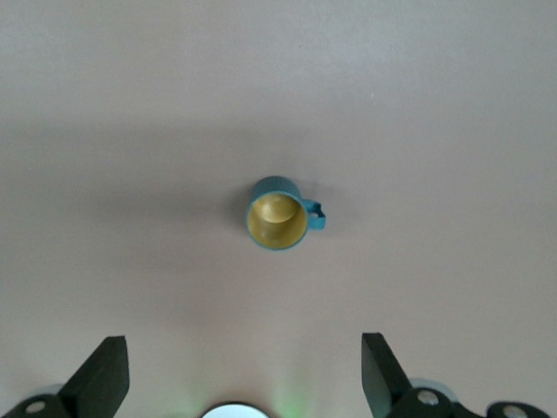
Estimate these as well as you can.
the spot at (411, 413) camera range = 4.0 inches
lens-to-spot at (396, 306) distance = 25.7 inches
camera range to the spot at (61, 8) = 20.2 inches
